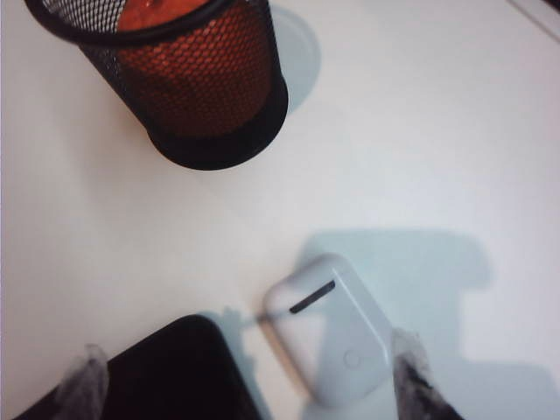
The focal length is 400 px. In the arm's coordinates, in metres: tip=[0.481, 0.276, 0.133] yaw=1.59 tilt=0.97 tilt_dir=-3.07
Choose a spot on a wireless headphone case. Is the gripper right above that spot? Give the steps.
Wireless headphone case: at (331, 327)
Where the gripper would land: (283, 374)
Gap right in the image ~ 0.021 m
Gap up in the image ~ 0.018 m
Image right, in the arm's axes = (cos(yaw), sin(yaw)) = (cos(1.59), sin(1.59)) = (-0.019, 1.000)
Image up, in the arm's axes = (-sin(yaw), cos(yaw)) = (-1.000, -0.019)
Move = gap right * image right + gap up * image up = 0.021 * (-0.019, 1.000) + 0.018 * (-1.000, -0.019) = (-0.018, 0.021) m
New position = tip + move = (0.481, 0.276) + (-0.018, 0.021) = (0.463, 0.297) m
Length of the move = sqrt((-0.018)**2 + 0.021**2) = 0.028 m
Lined up (within 0.02 m)? 0.028 >= 0.02, so no
